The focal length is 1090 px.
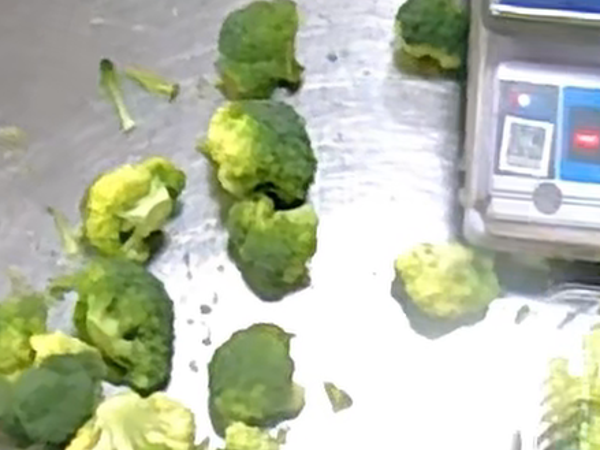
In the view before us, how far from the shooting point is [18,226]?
596mm

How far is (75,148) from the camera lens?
2.014 feet

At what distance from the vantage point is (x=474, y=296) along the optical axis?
54.7cm

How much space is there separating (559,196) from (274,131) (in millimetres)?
148

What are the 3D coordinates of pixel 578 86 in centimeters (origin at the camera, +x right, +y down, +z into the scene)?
(14.2, -7.0, 55.1)

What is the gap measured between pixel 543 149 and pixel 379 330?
4.95 inches

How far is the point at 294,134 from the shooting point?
22.43 inches

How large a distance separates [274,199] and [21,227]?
0.14 m

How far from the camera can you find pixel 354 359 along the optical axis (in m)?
0.57

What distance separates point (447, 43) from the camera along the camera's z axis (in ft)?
2.04

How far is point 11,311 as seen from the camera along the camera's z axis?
0.53m

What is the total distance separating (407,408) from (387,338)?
3.9 centimetres

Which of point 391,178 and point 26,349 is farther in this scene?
point 391,178

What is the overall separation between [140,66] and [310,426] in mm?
237

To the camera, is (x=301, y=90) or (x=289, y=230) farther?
(x=301, y=90)

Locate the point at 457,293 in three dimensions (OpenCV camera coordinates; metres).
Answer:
(0.078, 0.034, 0.543)

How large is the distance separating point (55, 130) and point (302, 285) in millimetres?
169

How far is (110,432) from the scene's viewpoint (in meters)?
0.50

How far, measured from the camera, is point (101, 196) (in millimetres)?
555

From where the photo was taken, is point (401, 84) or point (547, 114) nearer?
point (547, 114)

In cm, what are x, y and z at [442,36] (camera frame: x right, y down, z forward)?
(8.1, -10.8, 62.0)
